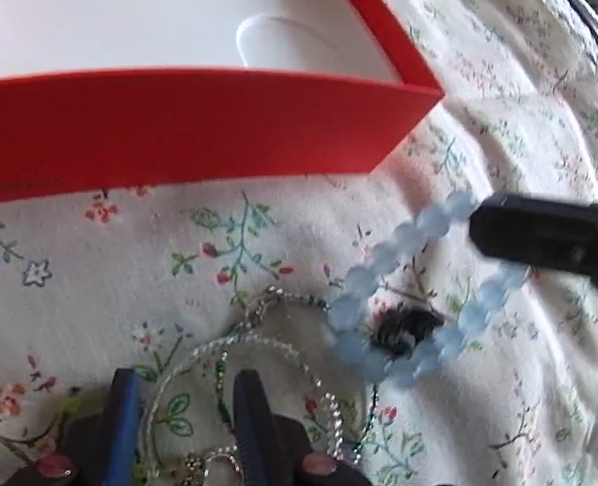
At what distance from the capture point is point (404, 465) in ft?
0.459

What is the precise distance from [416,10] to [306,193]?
0.218m

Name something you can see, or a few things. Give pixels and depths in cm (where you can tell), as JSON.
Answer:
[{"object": "clear bead bracelet", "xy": [333, 411]}, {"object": "red box", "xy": [159, 133], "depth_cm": 12.1}, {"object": "ring", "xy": [219, 478]}]

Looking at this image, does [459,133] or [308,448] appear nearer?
[308,448]

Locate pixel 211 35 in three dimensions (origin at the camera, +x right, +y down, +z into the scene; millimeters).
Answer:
(-27, -74, 140)

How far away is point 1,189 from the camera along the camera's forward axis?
0.369ft

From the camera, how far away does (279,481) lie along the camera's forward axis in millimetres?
74

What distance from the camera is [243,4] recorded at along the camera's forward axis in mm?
154

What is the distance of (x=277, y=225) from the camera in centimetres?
15.6

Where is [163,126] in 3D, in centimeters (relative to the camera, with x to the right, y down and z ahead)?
(-3.7, -3.4, 11.8)

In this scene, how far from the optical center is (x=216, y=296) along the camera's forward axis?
0.446ft

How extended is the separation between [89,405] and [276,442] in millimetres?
59

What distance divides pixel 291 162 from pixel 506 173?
15.5cm

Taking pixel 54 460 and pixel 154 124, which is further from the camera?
pixel 154 124

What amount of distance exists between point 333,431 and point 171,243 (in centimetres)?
8.2

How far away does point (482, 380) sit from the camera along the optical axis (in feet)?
0.553

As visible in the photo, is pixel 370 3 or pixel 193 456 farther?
pixel 370 3

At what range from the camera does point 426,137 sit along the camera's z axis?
215 mm
